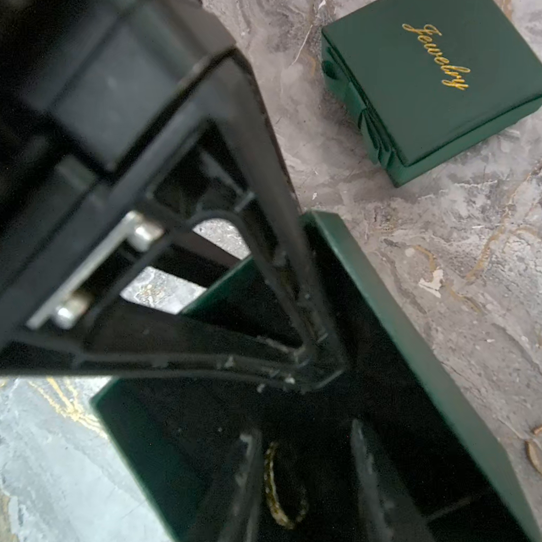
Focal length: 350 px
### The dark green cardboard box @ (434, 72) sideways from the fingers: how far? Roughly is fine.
6 cm right, roughly.

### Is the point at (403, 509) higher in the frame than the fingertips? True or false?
False.

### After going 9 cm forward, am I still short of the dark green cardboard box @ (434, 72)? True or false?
true

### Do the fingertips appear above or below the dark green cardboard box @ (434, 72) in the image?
The fingertips appear below the dark green cardboard box @ (434, 72) in the image.

